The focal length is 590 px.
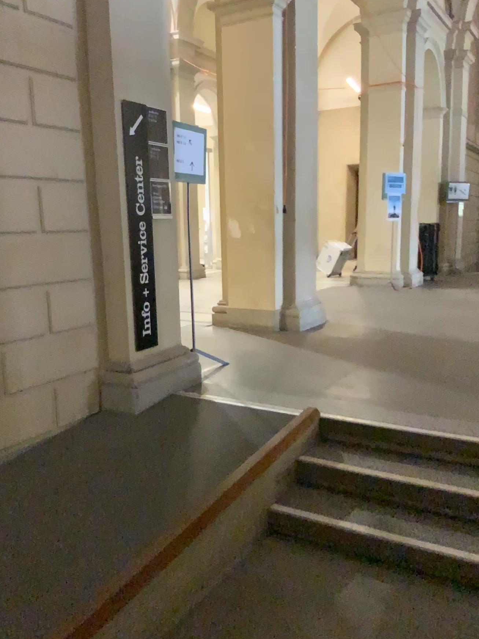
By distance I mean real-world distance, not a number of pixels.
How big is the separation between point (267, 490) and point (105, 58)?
2.52 m

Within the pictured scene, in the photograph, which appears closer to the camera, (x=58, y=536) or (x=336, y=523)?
(x=58, y=536)

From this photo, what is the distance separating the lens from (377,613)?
2.29 metres

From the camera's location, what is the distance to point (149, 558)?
210 centimetres

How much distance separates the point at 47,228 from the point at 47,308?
0.44m

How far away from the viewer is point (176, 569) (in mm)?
2236

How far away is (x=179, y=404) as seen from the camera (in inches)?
146

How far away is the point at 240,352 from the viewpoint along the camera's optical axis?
470 centimetres

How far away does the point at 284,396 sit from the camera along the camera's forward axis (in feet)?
12.8

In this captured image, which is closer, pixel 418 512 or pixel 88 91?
pixel 418 512

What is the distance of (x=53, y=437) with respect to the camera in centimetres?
331

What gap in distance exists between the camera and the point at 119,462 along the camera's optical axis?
2979mm

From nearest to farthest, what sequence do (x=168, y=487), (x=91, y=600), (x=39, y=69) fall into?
1. (x=91, y=600)
2. (x=168, y=487)
3. (x=39, y=69)

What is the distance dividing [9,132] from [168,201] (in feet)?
3.74

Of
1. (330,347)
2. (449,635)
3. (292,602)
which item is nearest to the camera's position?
(449,635)

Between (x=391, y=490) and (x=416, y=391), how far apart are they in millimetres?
1094

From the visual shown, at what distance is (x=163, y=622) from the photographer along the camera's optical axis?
2.18 m

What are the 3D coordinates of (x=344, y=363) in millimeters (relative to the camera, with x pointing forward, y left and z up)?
(4383, -783, -329)

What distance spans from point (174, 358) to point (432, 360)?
1.94 m

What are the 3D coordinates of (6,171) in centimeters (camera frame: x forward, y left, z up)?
(298, 118, 75)

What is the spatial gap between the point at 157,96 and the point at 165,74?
6.0 inches

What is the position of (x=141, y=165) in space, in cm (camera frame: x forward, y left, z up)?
(369, 61, 96)

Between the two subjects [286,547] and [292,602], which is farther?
[286,547]
